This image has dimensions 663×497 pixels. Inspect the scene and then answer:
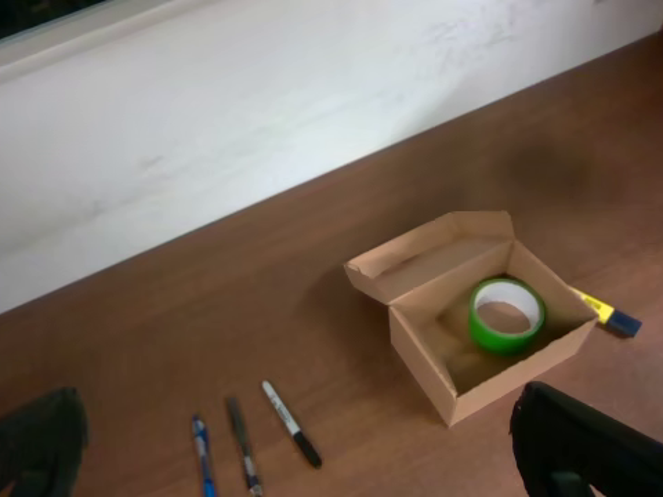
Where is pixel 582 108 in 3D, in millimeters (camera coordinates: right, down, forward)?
(478, -269, 886)

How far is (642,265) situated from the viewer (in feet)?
2.15

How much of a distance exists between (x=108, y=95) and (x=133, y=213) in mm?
211

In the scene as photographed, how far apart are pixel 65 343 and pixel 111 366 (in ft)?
0.35

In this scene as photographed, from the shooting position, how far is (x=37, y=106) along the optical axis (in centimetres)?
56.8

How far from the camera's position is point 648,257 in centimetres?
66.4

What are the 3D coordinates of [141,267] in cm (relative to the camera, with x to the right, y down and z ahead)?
(-34.2, 3.4, 78.4)

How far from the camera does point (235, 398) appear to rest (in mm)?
611

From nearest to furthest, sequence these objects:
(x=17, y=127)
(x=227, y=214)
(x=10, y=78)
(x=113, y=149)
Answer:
(x=10, y=78)
(x=17, y=127)
(x=113, y=149)
(x=227, y=214)

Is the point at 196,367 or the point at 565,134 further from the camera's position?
the point at 565,134

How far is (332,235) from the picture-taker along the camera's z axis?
77.0 centimetres

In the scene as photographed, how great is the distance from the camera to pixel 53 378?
2.188ft

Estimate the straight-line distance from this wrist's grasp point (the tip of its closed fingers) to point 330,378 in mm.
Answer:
536

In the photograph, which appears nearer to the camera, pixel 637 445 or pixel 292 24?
pixel 637 445

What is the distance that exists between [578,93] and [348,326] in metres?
0.68

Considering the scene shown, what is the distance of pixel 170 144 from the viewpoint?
687 mm

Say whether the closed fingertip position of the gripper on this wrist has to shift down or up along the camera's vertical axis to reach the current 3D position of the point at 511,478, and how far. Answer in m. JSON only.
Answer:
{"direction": "down", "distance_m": 0.225}

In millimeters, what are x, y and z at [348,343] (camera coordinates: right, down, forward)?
(23, 135, 642)

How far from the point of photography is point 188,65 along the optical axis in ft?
2.03

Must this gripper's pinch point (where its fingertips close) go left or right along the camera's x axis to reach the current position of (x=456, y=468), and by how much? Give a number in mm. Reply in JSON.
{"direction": "right", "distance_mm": 150}

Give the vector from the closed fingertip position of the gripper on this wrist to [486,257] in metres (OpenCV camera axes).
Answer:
(0.205, -0.022, 0.494)

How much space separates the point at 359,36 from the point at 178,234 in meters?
0.46

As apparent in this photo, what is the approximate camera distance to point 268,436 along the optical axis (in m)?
0.57

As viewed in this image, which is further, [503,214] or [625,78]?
[625,78]

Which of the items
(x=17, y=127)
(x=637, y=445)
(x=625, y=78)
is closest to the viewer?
(x=637, y=445)

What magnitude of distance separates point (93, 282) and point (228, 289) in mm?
263

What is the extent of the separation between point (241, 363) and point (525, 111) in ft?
2.37
